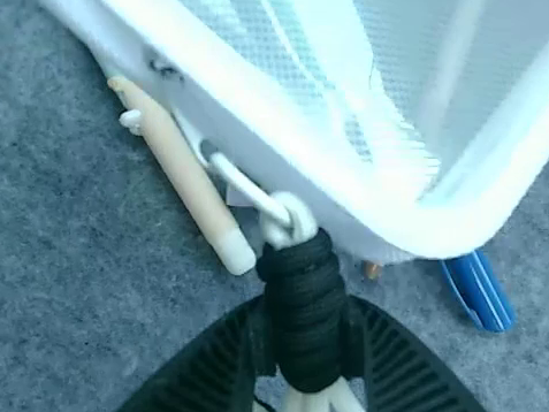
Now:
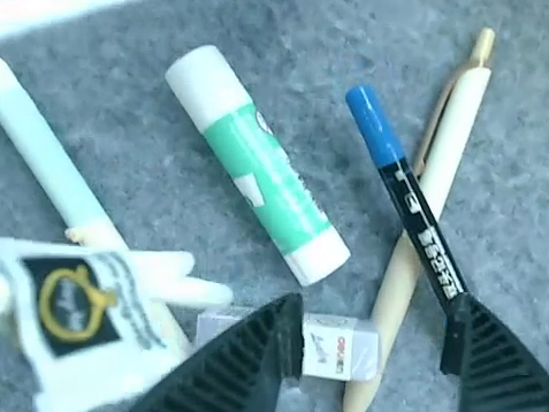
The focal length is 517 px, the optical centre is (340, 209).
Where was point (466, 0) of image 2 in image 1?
out of view
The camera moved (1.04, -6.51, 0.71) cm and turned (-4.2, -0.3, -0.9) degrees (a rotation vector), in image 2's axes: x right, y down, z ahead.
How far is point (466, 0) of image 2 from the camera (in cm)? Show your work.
Same point in image 1: out of view, so can't triangulate
Depth by eye ≈ 18.5 cm
